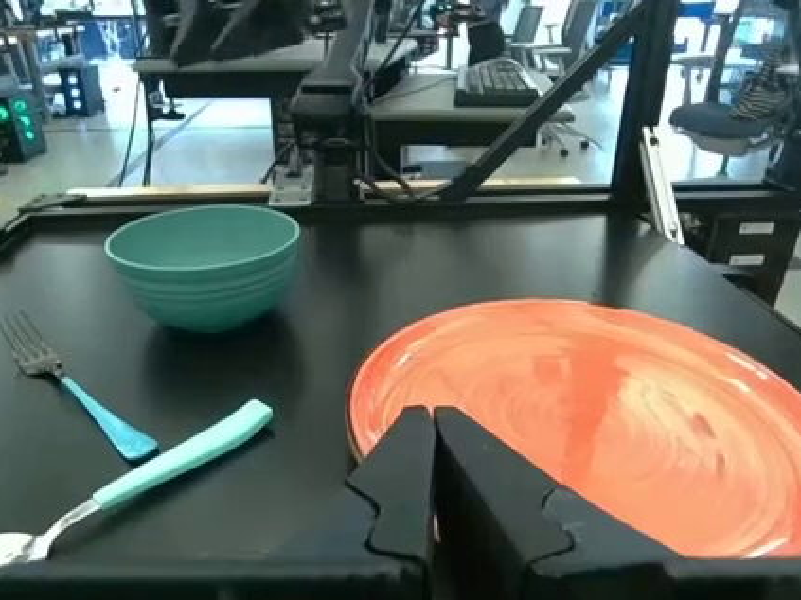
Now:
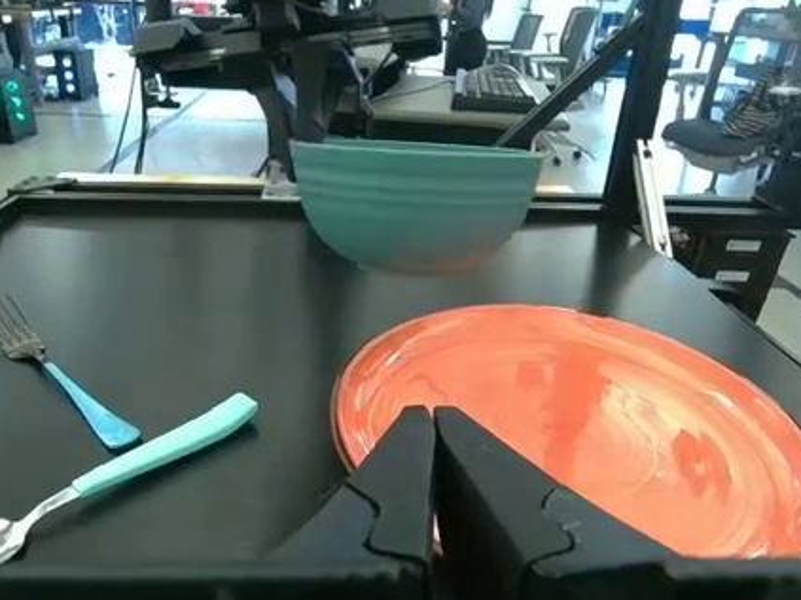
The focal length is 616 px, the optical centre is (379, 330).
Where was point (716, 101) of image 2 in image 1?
[723, 83]
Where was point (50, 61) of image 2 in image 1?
[56, 79]
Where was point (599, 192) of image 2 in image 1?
[607, 181]
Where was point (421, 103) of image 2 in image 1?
[423, 101]
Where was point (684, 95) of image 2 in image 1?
[690, 79]
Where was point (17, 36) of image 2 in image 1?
[23, 57]
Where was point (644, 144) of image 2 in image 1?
[650, 131]
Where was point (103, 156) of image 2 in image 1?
[111, 170]
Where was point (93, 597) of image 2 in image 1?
on the gripper
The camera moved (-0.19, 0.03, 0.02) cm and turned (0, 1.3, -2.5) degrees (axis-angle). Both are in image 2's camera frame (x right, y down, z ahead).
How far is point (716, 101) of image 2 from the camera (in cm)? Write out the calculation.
In image 1: (723, 83)
Lens distortion: small
Corrected for the turn = (723, 83) rotated by (0, -1.3, 2.5) degrees = (715, 101)
Shift in x = 715 - 716 = -1 px, too small to triangulate
Estimated depth ≈ 340.9 cm
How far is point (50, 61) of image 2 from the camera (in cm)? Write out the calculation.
In image 1: (56, 79)
Lens distortion: small
Corrected for the turn = (56, 79) rotated by (0, -1.3, 2.5) degrees = (49, 62)
Shift in x = 49 - 50 = -1 px, too small to triangulate
Estimated depth ≈ 491.0 cm
